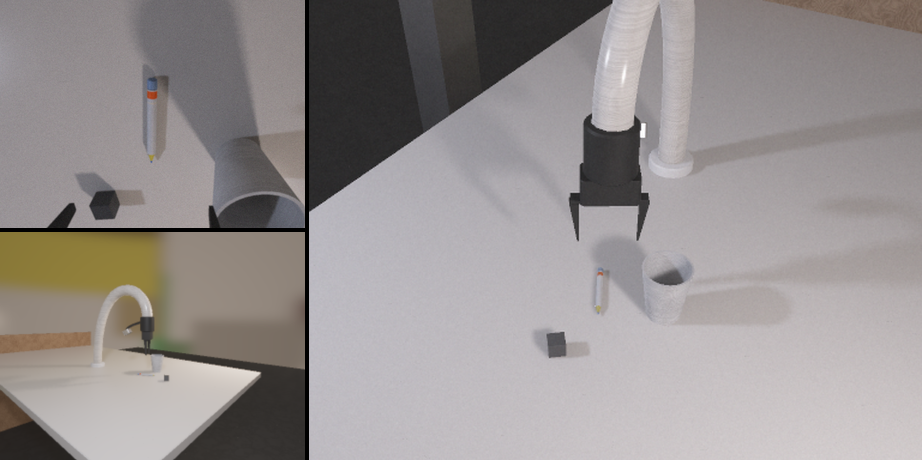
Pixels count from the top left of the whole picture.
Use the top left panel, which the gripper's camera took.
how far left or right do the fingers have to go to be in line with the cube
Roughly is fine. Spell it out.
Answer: left three inches
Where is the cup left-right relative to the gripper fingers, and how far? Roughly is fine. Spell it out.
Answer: right four inches
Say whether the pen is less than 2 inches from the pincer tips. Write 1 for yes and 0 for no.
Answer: 0
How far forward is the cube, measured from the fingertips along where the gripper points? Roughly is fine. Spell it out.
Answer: four inches
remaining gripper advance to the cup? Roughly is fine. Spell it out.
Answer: two inches
